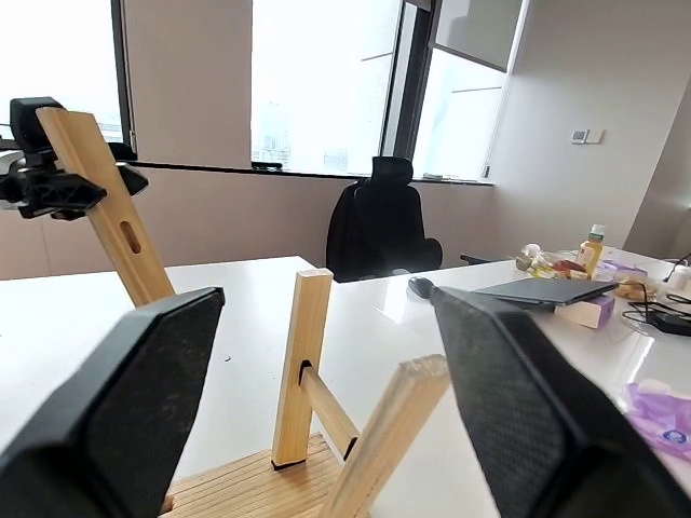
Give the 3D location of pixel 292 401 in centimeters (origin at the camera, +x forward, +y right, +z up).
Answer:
(27.2, -3.7, -10.3)

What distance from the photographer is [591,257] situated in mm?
1105

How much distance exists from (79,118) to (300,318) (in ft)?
0.787

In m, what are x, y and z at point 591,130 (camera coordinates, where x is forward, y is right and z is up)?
(1.929, 1.500, 0.872)

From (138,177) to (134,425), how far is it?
1.001ft

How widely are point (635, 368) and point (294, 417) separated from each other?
2.416ft

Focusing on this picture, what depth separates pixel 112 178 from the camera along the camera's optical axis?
280mm

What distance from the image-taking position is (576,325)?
0.811 m

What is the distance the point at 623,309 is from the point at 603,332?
0.231 meters

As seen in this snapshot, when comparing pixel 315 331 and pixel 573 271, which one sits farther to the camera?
pixel 573 271

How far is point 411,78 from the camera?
1968 mm

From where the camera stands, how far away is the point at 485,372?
7.3cm

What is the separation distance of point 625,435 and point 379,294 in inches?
32.68

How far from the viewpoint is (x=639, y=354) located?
70.5 centimetres

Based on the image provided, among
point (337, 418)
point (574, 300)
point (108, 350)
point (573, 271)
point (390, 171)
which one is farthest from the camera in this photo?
point (390, 171)

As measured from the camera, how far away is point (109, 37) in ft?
3.968

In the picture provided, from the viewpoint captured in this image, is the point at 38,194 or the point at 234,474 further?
the point at 234,474

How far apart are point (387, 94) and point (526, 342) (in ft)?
7.432

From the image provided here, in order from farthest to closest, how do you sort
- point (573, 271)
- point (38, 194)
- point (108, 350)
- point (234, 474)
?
point (573, 271)
point (234, 474)
point (38, 194)
point (108, 350)

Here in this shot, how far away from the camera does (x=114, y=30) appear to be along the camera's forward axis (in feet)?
3.866

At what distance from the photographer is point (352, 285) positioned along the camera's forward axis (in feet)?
2.962

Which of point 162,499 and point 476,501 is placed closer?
point 162,499

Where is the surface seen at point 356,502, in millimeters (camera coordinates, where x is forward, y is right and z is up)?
(200, 12, -136)
